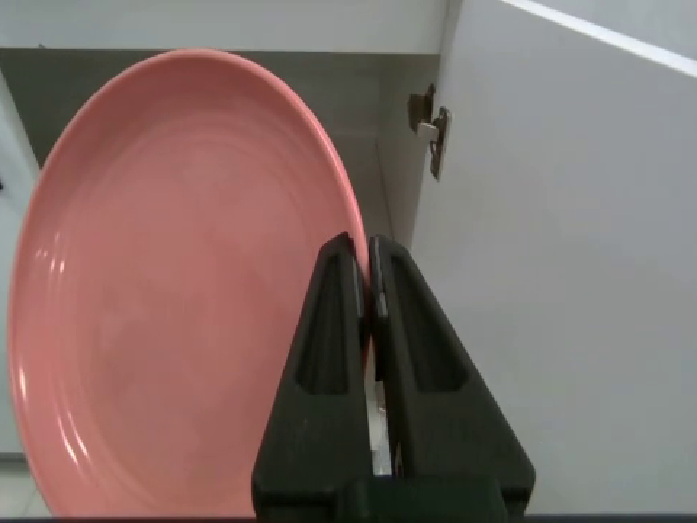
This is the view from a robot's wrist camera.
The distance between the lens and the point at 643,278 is 20 centimeters.
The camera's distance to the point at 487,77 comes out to 31 centimeters.
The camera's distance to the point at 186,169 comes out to 17 centimeters.
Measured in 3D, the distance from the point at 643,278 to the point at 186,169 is 19 centimeters.
